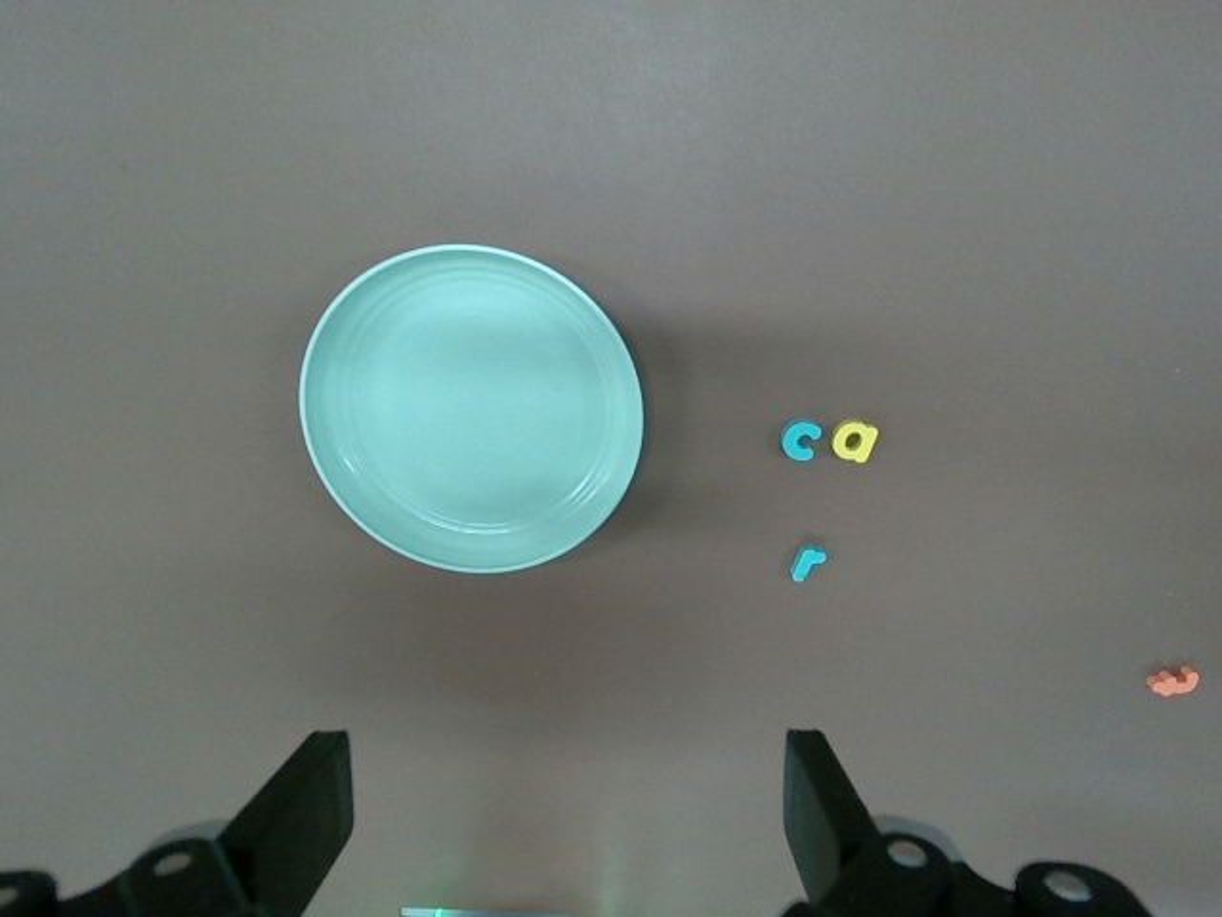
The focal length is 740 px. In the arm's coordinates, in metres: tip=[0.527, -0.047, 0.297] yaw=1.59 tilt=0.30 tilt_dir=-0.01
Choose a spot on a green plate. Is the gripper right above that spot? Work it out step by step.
Green plate: pixel (472, 415)
Where the gripper would land: (601, 381)
Error right in the picture ≈ -0.078 m
Error up in the picture ≈ -0.019 m
Picture right, in the arm's axes = (cos(yaw), sin(yaw)) = (cos(1.59), sin(1.59)) = (-0.019, 1.000)
Picture up, in the arm's axes = (-sin(yaw), cos(yaw)) = (-1.000, -0.019)
Move = error right × picture right + error up × picture up = -0.078 × (-0.019, 1.000) + (-0.019) × (-1.000, -0.019) = (0.020, -0.078) m
Goal = tip + move = (0.527, -0.047) + (0.020, -0.078) = (0.547, -0.125) m
Distance to move = √(0.020² + (-0.078)²) = 0.081 m
Lined up (within 0.02 m)? 0.081 ≥ 0.02, so no
